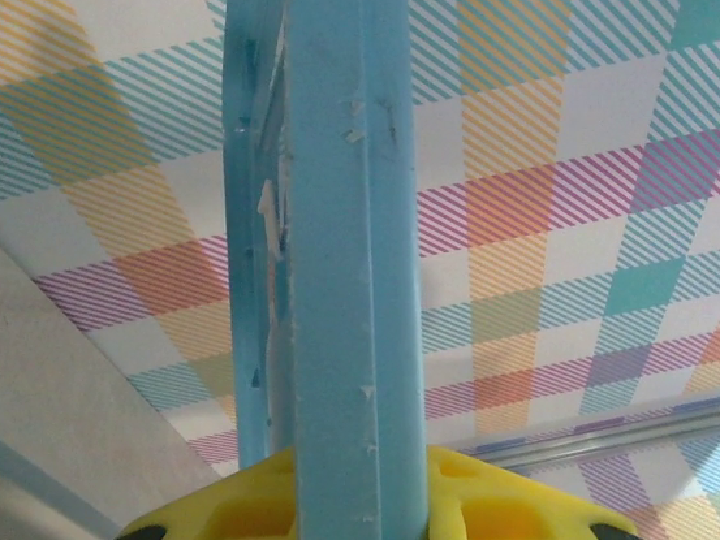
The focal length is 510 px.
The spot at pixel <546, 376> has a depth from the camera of 74.8 cm.
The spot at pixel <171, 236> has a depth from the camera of 48.9 cm.
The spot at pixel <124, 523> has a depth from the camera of 55.3 cm.
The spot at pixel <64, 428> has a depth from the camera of 49.4 cm.
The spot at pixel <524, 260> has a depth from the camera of 57.2 cm.
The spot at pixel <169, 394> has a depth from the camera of 66.5 cm.
